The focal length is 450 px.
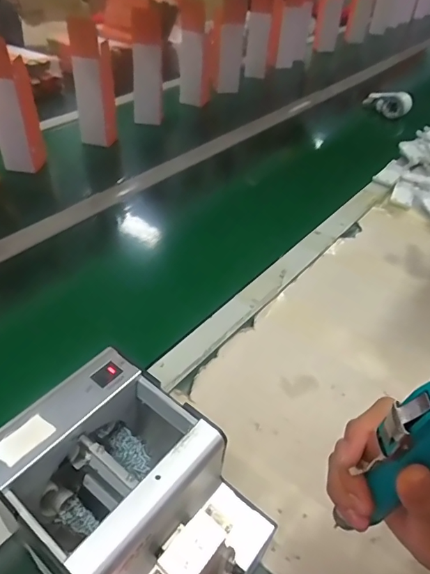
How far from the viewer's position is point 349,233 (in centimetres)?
76.0

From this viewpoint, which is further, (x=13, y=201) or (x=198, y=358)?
(x=13, y=201)

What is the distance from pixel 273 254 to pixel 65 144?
0.782m

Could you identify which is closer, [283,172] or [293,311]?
[293,311]

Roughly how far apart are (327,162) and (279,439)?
949mm

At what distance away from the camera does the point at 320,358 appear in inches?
21.65

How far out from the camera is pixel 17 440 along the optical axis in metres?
0.301

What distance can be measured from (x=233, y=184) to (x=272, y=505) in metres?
1.053

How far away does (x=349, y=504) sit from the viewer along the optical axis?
30.0 centimetres

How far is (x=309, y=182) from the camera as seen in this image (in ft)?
4.287

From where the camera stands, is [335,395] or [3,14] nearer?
[335,395]

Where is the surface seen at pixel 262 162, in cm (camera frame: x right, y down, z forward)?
(13.6, -35.5, 127.6)

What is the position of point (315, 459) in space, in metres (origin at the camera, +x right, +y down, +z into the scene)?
(0.103, 0.176, 0.464)

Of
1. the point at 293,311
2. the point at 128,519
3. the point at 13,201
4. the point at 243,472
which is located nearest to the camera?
the point at 128,519

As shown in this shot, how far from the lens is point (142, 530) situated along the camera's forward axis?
10.91 inches

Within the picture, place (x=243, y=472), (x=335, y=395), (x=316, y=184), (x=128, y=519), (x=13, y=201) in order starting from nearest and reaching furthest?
1. (x=128, y=519)
2. (x=243, y=472)
3. (x=335, y=395)
4. (x=13, y=201)
5. (x=316, y=184)

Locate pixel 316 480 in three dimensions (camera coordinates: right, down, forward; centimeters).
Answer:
(10.0, 18.9, 44.4)

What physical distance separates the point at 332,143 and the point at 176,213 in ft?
1.641

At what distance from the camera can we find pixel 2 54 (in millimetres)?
714

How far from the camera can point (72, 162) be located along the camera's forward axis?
0.942 m

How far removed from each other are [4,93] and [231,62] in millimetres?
680

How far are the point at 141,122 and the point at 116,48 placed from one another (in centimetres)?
27.2

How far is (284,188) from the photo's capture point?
52.70 inches
